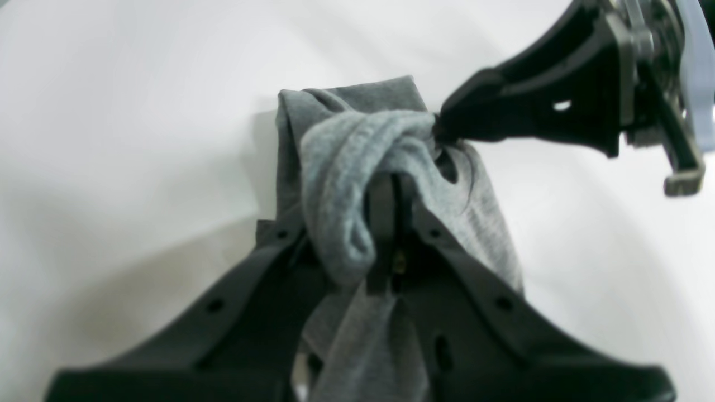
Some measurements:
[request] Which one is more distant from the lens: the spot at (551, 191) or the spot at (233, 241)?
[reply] spot at (551, 191)
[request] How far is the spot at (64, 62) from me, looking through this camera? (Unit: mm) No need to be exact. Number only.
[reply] 238
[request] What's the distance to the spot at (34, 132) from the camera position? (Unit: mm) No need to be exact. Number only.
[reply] 221
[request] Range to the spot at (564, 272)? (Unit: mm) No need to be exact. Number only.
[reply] 241
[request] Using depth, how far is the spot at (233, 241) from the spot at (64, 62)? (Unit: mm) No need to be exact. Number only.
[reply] 205
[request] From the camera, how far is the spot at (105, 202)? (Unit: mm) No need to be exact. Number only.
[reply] 213
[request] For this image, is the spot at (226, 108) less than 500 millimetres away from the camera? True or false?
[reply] true
